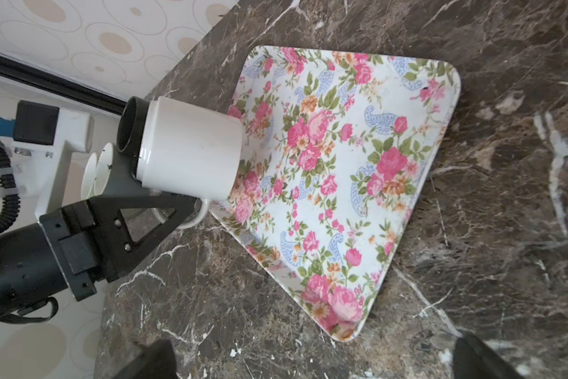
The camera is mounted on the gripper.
If the gripper moves left in the camera's view, relative to the white mug is it heading away from it or toward it?
Answer:
toward it
From the camera's view, does the white mug add to the count of things on the gripper's right side?
Answer:
no
